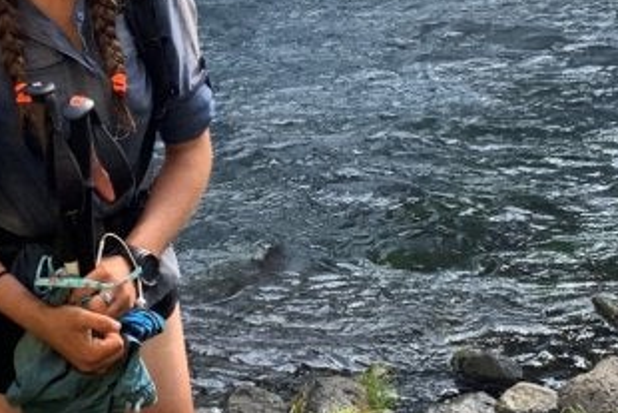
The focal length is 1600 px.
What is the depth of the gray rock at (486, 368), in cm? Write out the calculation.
Endpoints: (450, 367), (522, 374)
Physical span ≈ 36.5 cm
Span in pixels = √((522 - 450)² + (374 - 367)²) = 72 px
Distance = focal length × physical span / span in pixels = 1600 × 36.5 / 72 = 811.1 cm
